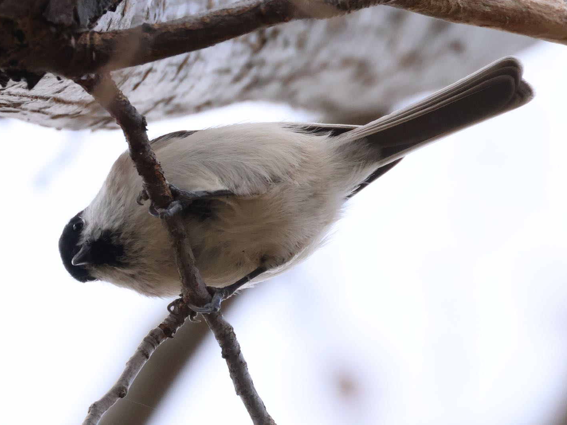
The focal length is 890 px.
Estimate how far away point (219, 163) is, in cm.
20.4
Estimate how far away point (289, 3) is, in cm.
13.9
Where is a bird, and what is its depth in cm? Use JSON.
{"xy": [261, 190], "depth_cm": 20.2}
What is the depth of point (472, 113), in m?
0.215
